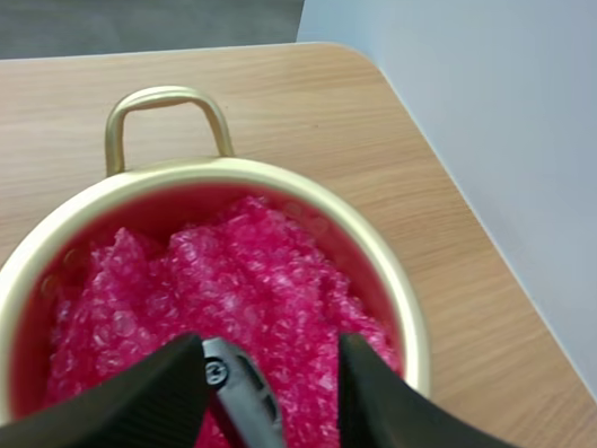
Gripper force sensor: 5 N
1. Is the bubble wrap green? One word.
No
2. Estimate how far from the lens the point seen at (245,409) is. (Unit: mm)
In camera coordinates, the point seen at (245,409) has a depth of 141 millimeters.
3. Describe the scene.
A round pot with a gold-coloured rim and handle sits on a light wooden surface, with pink bubble wrap inside it. Dark, blurry gripper fingers reach in from the bottom, with a grey and black object between them. A pale, plain surface runs along the right side.
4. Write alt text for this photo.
A gripper with a grey and black object over a gold-rimmed pot filled with pink bubble wrap.
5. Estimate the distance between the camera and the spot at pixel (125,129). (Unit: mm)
The spot at pixel (125,129) lies at roughly 294 millimeters from the camera.
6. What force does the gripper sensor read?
The gripper force sensor reads 5 N.
